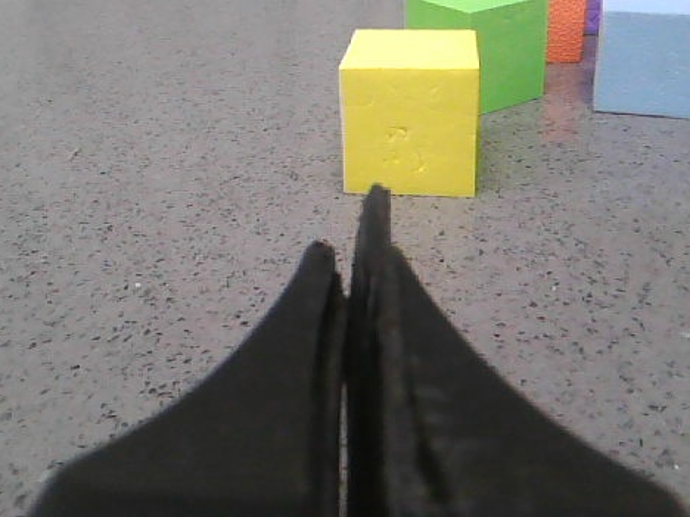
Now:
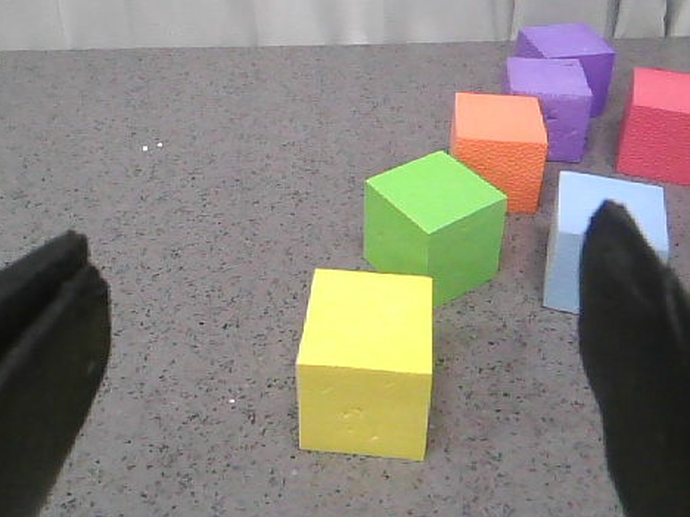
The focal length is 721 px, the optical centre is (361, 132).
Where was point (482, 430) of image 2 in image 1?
[535, 179]
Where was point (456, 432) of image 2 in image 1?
[507, 181]
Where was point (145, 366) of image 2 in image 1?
[185, 151]
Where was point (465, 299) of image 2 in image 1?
[510, 109]
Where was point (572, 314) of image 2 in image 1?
[625, 114]
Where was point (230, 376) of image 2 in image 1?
[272, 155]
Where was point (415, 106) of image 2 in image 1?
hidden
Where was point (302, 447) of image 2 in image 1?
[347, 189]
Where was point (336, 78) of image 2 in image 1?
[373, 1]
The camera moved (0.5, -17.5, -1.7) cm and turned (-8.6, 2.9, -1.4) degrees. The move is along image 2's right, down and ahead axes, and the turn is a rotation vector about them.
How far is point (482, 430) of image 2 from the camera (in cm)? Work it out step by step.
Same point in image 1: (535, 179)
Lens distortion: small
With the camera's turn undone = (535, 179) rotated by (8.6, -2.9, 1.4) degrees = (497, 74)
Disparity in y = 74 - 430 = -356 px
Pixels from centre = 74 - 132 = -58 px
Depth = (focal length × move down - pixels from centre × move ahead) / disparity = (721 × (-17.5) - (-58) × (-1.7)) / (-356) = (-12617.5 - 98.6) / (-356) = -12716.1 / (-356) = 35.7 cm
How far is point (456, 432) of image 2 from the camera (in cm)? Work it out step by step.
Same point in image 1: (507, 181)
Lens distortion: small
With the camera's turn undone = (507, 181) rotated by (8.6, -2.9, 1.4) degrees = (469, 76)
Disparity in y = 76 - 432 = -356 px
Pixels from centre = 76 - 132 = -56 px
Depth = (focal length × move down - pixels from centre × move ahead) / disparity = (721 × (-17.5) - (-56) × (-1.7)) / (-356) = (-12617.5 - 95.2) / (-356) = -12712.7 / (-356) = 35.7 cm
